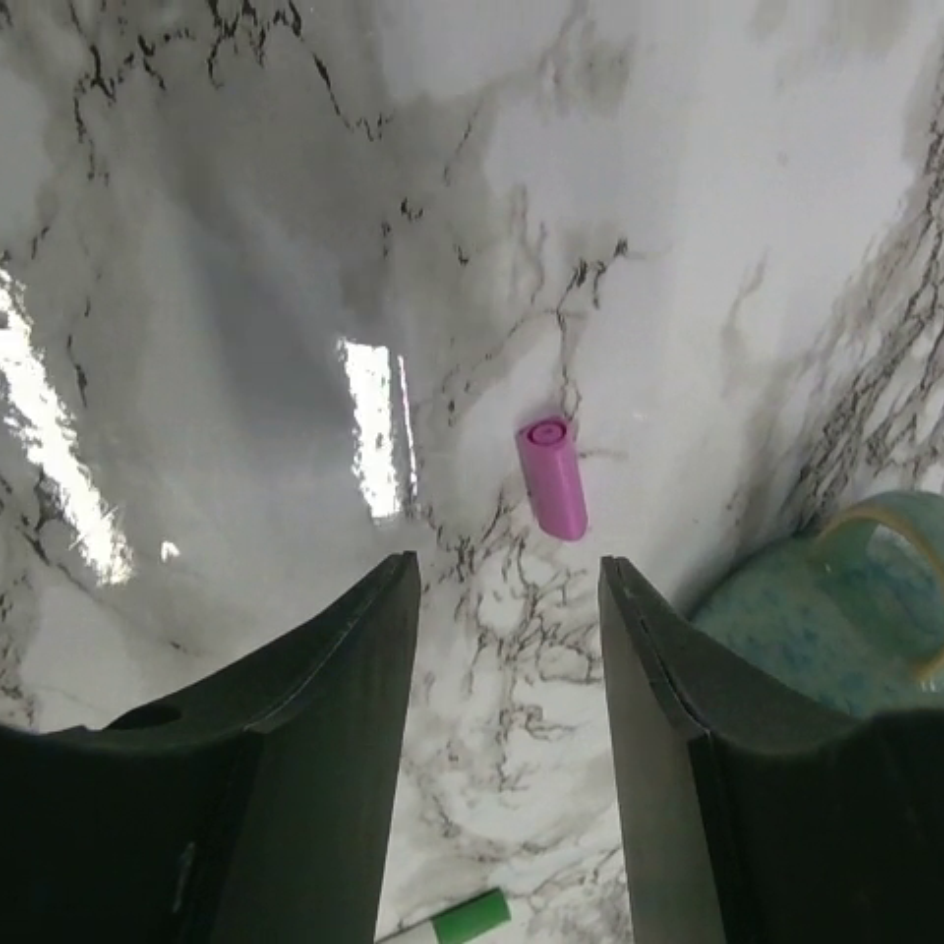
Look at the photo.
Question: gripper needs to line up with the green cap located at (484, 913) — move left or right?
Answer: Left.

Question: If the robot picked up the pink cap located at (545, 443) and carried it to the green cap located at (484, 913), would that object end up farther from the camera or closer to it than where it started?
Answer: Farther.

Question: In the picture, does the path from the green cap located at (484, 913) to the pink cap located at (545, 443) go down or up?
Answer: Up.

